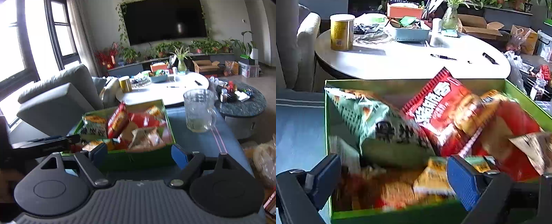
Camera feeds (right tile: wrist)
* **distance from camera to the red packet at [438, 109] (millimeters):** 297
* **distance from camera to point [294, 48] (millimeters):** 569
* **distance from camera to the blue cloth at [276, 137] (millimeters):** 314
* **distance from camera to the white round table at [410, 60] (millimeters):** 877
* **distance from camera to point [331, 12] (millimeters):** 2119
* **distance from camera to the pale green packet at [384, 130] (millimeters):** 230
